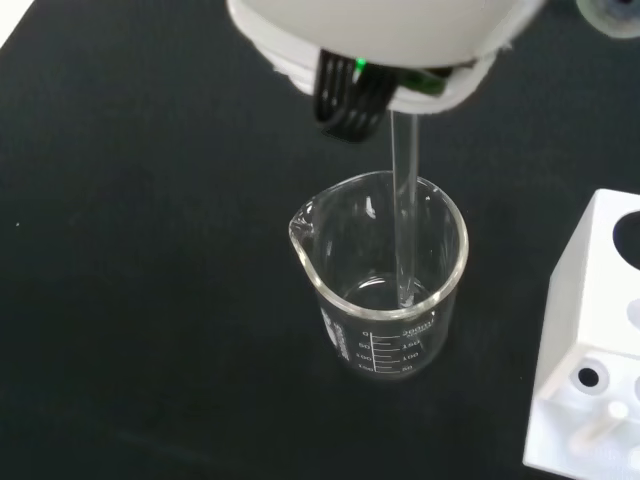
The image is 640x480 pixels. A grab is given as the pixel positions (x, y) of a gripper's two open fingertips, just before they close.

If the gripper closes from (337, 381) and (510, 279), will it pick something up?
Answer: No

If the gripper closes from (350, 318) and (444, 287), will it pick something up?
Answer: No

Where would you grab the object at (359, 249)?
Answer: [[277, 274], [481, 266]]

